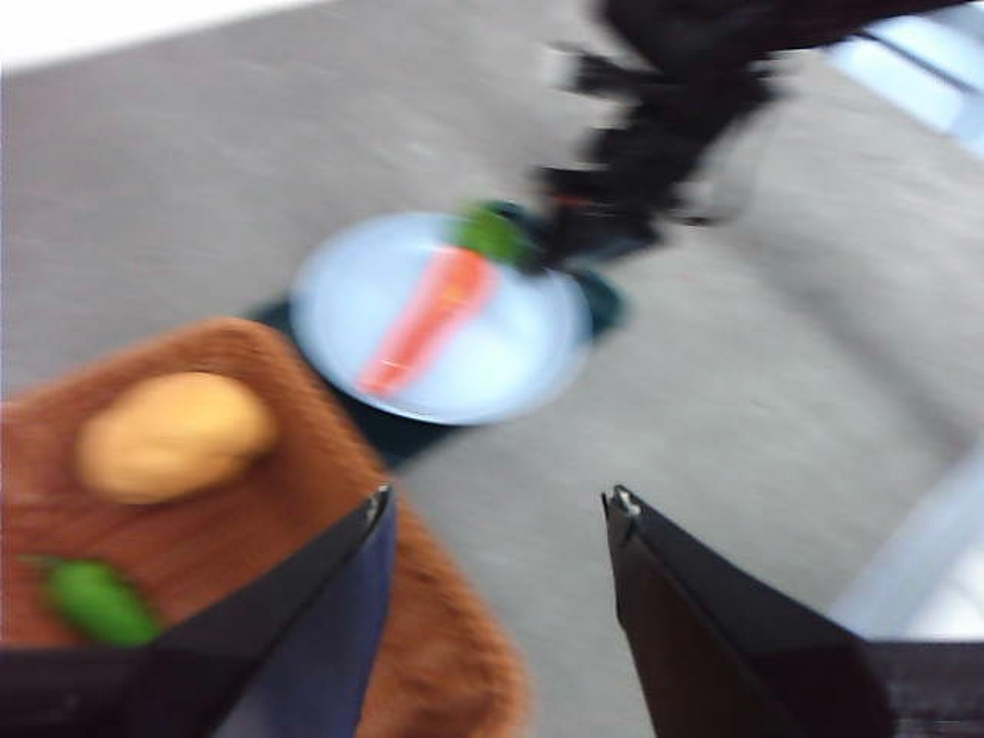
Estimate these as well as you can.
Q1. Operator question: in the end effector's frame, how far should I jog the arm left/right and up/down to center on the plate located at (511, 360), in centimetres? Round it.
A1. Right: 1 cm, down: 11 cm

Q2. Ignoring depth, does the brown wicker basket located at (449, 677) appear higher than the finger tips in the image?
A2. No

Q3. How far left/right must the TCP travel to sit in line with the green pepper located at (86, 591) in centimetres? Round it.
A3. Left: 20 cm

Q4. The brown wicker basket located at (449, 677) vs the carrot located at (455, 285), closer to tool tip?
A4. The brown wicker basket

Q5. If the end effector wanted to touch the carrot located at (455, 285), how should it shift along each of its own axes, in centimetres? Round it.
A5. Left: 4 cm, down: 5 cm, forward: 40 cm

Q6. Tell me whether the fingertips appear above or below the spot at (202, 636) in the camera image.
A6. Above

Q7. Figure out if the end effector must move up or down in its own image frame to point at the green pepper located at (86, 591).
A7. Down

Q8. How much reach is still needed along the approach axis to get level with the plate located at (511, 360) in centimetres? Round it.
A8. Around 38 cm

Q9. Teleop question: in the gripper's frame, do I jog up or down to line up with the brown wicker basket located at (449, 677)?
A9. Down

